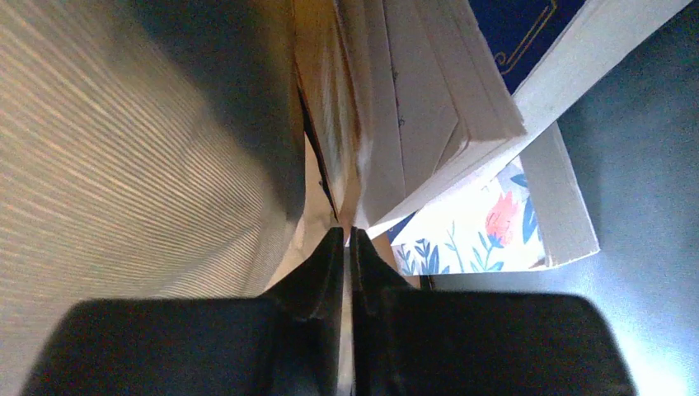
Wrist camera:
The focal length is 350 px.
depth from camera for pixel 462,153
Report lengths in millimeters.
Close to 85 millimeters.
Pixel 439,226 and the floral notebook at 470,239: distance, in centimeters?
1.9 centimeters
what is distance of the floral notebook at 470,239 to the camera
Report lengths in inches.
6.2 inches, roughly.
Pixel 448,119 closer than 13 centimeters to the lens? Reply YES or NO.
YES
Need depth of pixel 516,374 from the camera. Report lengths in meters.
It's 0.029 meters away.
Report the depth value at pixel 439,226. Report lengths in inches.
Approximately 6.9 inches.
